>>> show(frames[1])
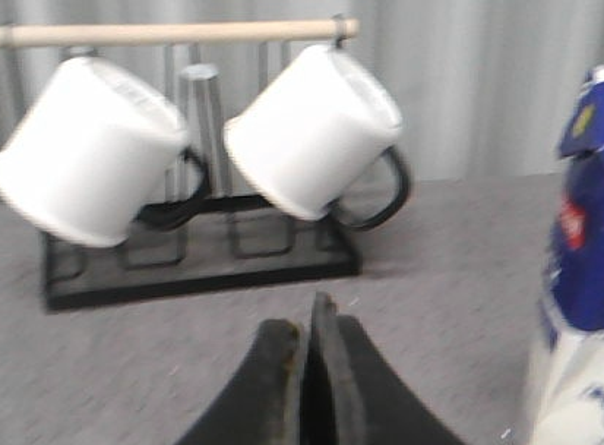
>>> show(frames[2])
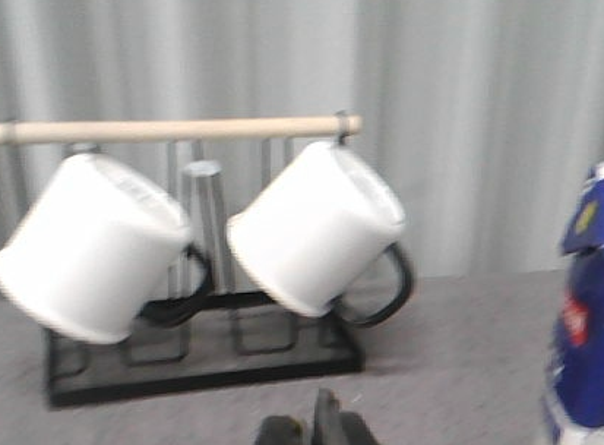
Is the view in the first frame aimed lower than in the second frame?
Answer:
yes
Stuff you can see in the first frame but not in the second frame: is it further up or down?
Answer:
down
